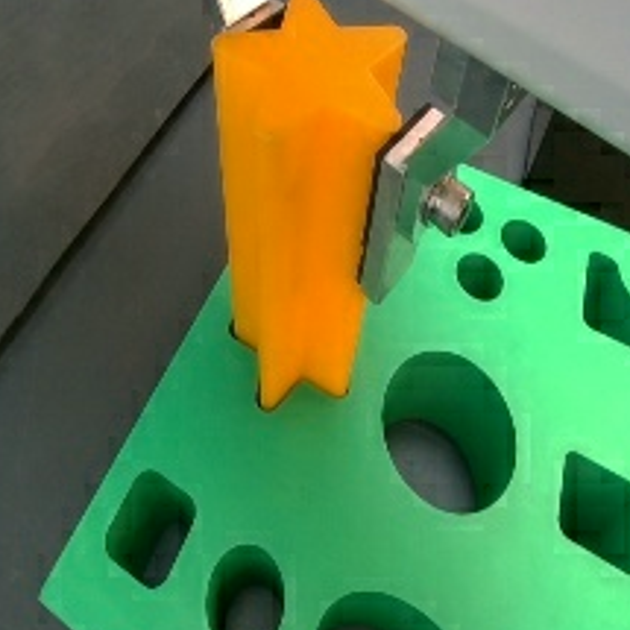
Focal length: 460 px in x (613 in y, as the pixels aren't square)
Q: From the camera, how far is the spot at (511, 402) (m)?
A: 0.189 m
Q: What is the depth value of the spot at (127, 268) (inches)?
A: 10.7 in
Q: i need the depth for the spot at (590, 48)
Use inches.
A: 2.6 in
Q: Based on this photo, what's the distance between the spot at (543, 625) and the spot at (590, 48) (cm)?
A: 14.1 cm
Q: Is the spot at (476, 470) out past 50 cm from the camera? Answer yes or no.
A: no
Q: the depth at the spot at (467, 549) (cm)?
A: 16.3 cm
